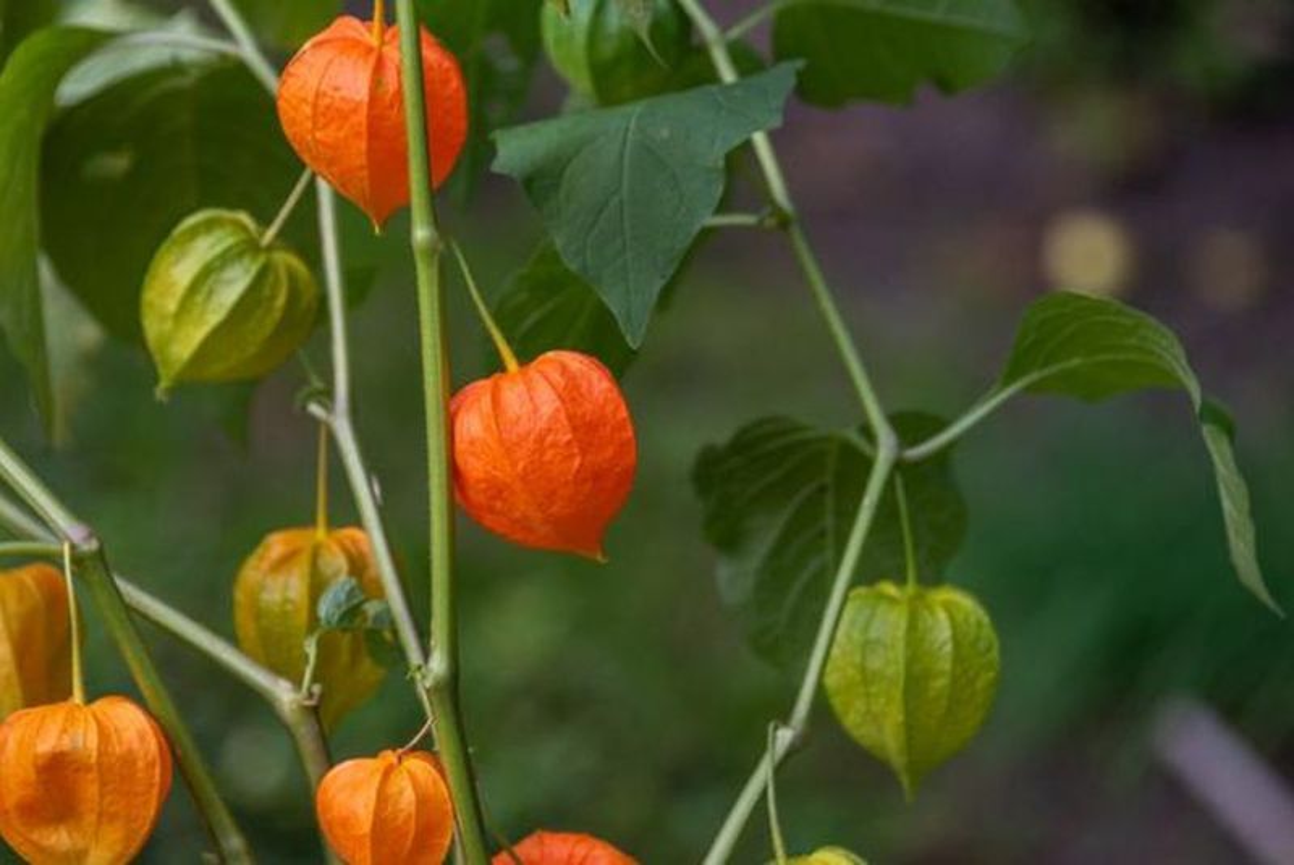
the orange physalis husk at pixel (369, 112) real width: 44 millimetres
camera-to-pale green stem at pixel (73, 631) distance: 833 millimetres
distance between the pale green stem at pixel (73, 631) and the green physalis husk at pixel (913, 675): 214 millimetres
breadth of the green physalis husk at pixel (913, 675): 44 millimetres
